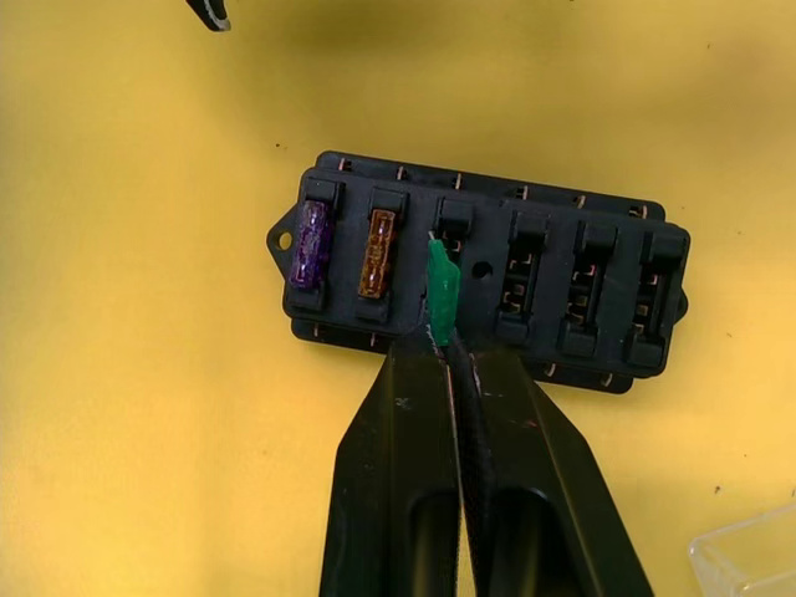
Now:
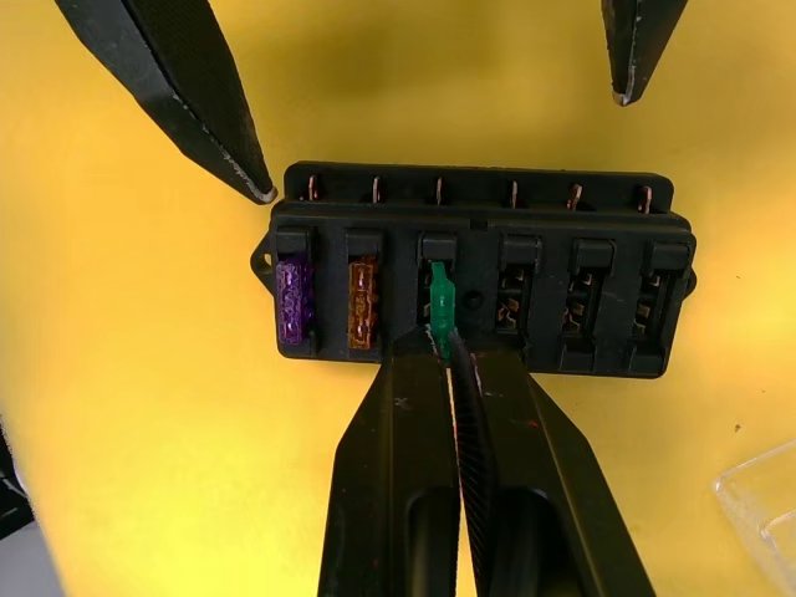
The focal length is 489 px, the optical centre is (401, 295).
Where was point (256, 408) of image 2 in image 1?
[173, 350]
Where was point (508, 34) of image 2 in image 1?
[517, 18]
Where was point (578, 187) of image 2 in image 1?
moved
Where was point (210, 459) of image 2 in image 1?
[105, 401]
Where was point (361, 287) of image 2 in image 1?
moved
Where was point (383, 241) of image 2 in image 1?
moved
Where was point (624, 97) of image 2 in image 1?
moved
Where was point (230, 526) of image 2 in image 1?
[104, 490]
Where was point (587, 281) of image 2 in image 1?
moved
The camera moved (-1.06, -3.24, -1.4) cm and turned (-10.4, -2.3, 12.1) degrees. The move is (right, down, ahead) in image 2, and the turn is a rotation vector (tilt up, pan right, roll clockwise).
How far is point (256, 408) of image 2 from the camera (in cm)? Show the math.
In image 1: (173, 350)
Lens distortion: small
Corrected for the turn = (173, 350) rotated by (10.4, 2.3, -12.1) degrees = (206, 305)
Parallax in y = 305 - 408 = -103 px
Pixels from centre = 305 - 295 = 10 px
Depth = (focal length * move down - pixels from centre * move ahead) / parallax = (489 * (-3.24) - 10 * (-1.4)) / (-103) = (-1584.36 - (-14)) / (-103) = -1570.36 / (-103) = 15.2 cm
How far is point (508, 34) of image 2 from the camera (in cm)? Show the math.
In image 1: (517, 18)
Lens distortion: small
Corrected for the turn = (517, 18) rotated by (10.4, 2.3, -12.1) degrees = (475, -142)
Parallax in y = -142 - 34 = -176 px
Pixels from centre = -142 - 295 = -437 px
Depth = (focal length * move down - pixels from centre * move ahead) / parallax = (489 * (-3.24) - (-437) * (-1.4)) / (-176) = (-1584.36 - 611.8) / (-176) = -2196.16 / (-176) = 12.5 cm
